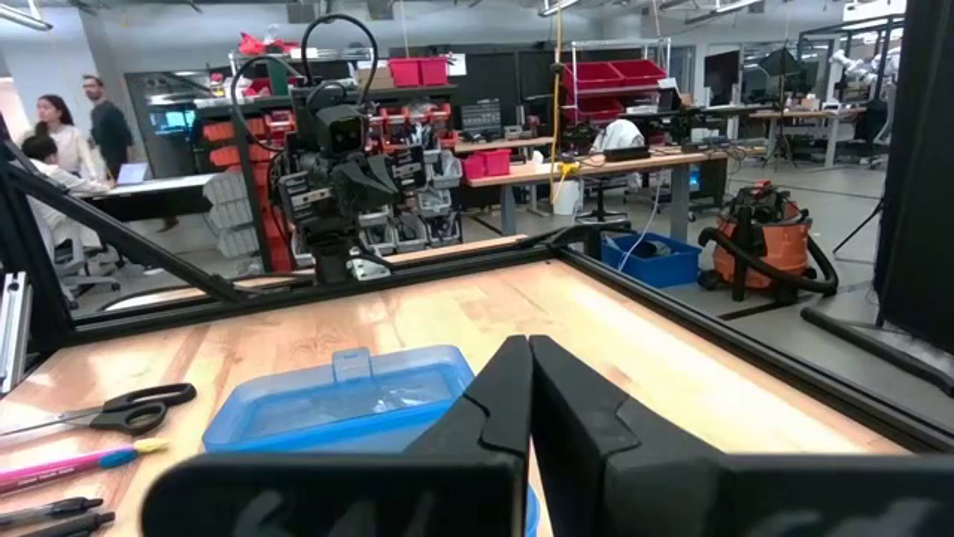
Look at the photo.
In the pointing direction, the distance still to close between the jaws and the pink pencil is 211 millimetres.
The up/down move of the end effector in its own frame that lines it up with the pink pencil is 223 millimetres down.
